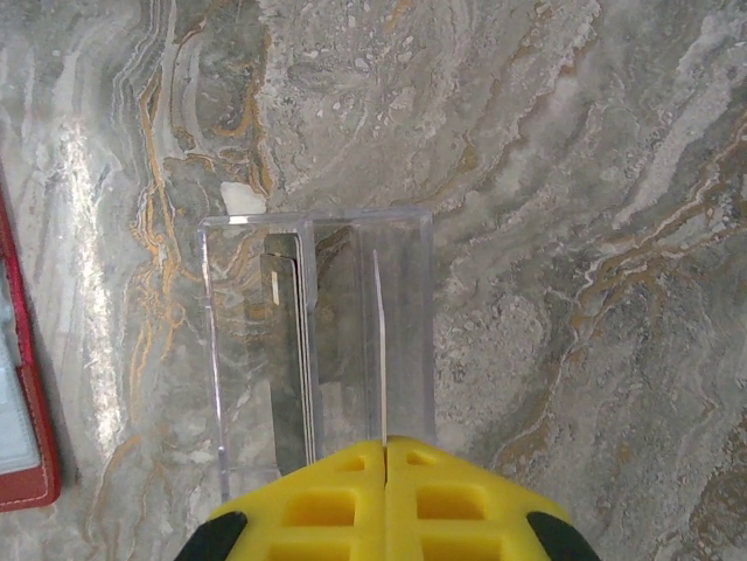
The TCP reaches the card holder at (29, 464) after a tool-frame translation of six inches to the left, three inches down and three inches forward.
